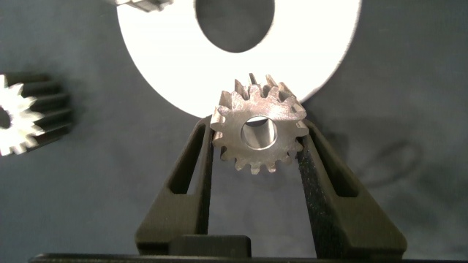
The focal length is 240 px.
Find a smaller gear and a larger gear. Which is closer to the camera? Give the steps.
Smaller gear: at (257, 156), depth: about 10.7 cm
Larger gear: at (21, 117), depth: about 14.4 cm
Depths: 10.7 < 14.4
Answer: smaller gear
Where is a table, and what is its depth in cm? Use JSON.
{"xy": [88, 190], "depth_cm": 18.8}
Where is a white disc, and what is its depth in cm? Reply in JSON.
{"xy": [322, 59], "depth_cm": 14.7}
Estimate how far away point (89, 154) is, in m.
0.179
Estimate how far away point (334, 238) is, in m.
0.071
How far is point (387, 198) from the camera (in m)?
0.175
